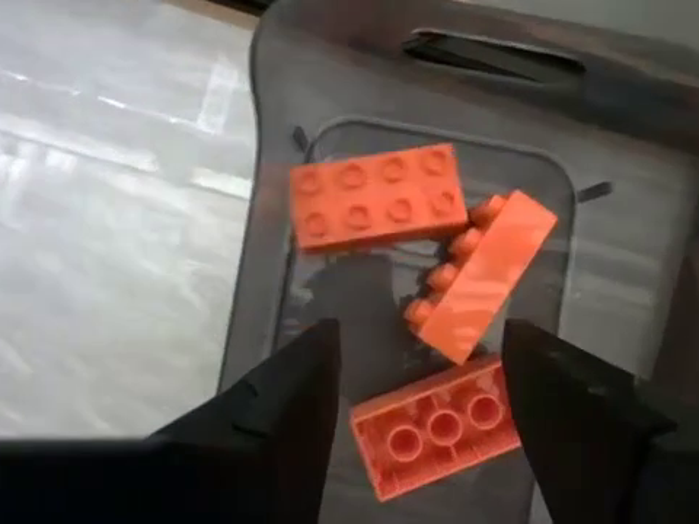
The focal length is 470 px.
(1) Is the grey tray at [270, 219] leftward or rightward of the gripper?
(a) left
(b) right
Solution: (a) left
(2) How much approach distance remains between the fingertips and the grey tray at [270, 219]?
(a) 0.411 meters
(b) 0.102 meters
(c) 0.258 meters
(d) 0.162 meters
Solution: (b) 0.102 meters
